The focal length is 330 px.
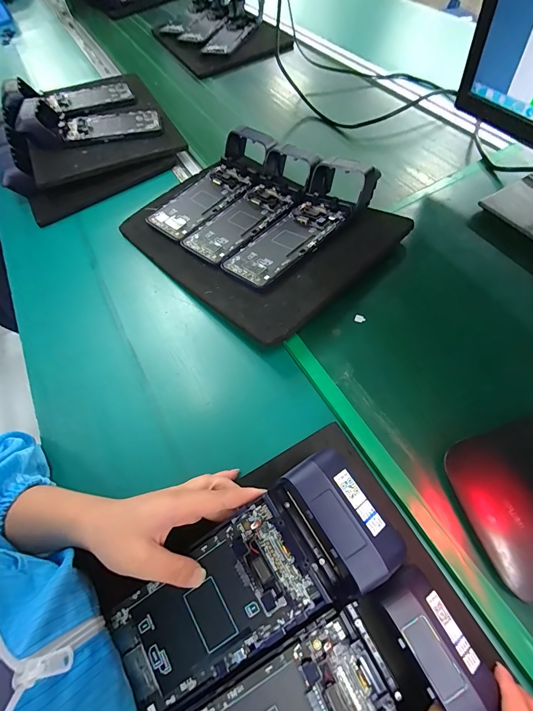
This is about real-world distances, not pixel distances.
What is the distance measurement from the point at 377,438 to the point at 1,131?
30.19 inches

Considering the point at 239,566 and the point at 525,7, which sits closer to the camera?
the point at 239,566

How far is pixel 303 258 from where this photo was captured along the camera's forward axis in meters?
0.384

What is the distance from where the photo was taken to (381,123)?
1.884 ft

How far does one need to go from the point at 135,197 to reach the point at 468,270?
50.2 cm

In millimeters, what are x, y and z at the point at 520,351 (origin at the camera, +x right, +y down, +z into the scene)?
(266, -4, 345)

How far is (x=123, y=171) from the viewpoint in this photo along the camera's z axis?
544 mm

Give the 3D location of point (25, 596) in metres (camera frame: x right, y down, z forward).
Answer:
(-0.145, 0.144, 0.198)

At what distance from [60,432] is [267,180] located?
16.76 inches

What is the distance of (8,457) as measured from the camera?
29.9 cm

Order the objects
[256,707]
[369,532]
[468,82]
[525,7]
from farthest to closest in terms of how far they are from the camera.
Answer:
[468,82]
[525,7]
[256,707]
[369,532]

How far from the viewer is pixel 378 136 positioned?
59.0 cm

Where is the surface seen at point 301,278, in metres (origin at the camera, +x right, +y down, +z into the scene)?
(0.040, -0.086, 0.368)

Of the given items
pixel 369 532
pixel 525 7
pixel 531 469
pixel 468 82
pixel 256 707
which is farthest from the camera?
pixel 468 82

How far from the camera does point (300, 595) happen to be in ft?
0.736

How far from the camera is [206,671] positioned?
0.224 metres

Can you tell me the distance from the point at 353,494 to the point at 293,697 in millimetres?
146

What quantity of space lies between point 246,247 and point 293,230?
65 millimetres

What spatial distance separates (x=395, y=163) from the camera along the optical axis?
62.4cm

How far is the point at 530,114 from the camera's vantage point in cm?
36.4

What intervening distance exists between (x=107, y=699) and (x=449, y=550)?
0.247 metres

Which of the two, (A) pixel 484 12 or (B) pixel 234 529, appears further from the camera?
(A) pixel 484 12

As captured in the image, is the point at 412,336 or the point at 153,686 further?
the point at 412,336
